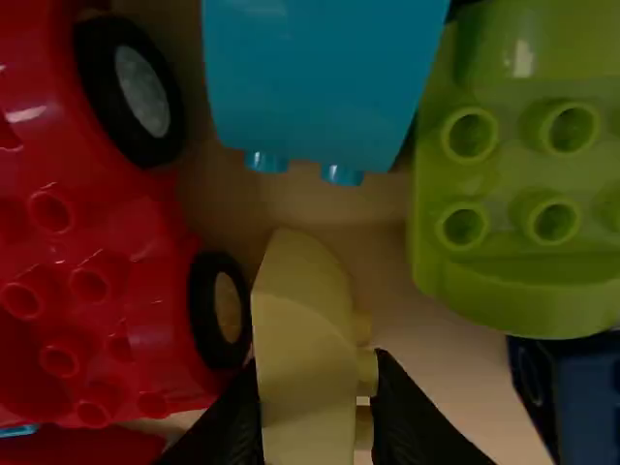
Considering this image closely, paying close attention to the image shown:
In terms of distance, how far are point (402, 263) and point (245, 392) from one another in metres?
0.05

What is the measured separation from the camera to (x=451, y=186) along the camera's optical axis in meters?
0.07

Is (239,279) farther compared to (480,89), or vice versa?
(239,279)

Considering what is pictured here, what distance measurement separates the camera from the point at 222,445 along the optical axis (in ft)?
0.20

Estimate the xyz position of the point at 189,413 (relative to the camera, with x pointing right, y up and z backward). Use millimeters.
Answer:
(-40, -55, -116)

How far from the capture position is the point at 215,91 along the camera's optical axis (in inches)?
2.28

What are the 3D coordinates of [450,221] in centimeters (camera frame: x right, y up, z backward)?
(2.5, 0.3, -7.1)

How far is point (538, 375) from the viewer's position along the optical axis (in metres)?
0.08

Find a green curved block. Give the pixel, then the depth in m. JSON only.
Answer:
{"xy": [465, 275], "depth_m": 0.070}

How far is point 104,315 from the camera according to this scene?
75mm

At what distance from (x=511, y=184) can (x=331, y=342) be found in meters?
0.04

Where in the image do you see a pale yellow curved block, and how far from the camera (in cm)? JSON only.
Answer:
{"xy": [305, 379], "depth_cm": 7.4}

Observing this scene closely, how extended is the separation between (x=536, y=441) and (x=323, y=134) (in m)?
0.12

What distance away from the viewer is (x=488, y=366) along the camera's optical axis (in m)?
0.11

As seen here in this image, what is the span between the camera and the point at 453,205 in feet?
0.22

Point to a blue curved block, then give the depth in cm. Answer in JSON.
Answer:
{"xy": [320, 77], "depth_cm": 5.5}

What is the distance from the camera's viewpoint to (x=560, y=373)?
2.79 inches

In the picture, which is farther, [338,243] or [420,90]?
[338,243]

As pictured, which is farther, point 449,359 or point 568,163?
point 449,359
